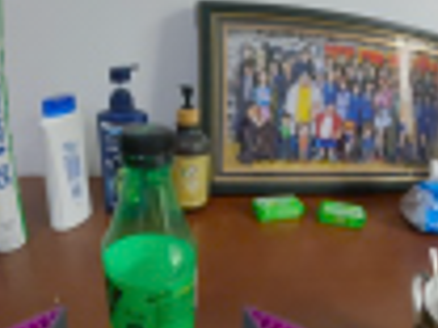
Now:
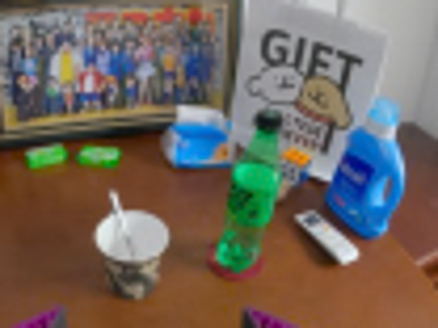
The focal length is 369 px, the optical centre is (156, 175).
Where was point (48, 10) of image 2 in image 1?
[283, 32]
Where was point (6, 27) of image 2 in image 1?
[236, 45]
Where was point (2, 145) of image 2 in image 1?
[219, 189]
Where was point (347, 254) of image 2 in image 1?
out of view
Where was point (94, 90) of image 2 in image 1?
[331, 136]
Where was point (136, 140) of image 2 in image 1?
[375, 200]
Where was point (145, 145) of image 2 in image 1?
[384, 205]
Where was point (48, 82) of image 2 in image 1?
[282, 118]
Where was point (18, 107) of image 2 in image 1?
[243, 145]
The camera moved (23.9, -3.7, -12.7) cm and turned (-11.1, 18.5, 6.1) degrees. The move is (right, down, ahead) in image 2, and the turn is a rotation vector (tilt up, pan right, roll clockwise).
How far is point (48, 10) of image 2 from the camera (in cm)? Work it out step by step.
In image 1: (283, 32)
Lens distortion: too large to triangulate
Depth: about 71.7 cm
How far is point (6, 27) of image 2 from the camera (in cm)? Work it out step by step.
In image 1: (236, 45)
Lens distortion: too large to triangulate
Depth: about 70.0 cm
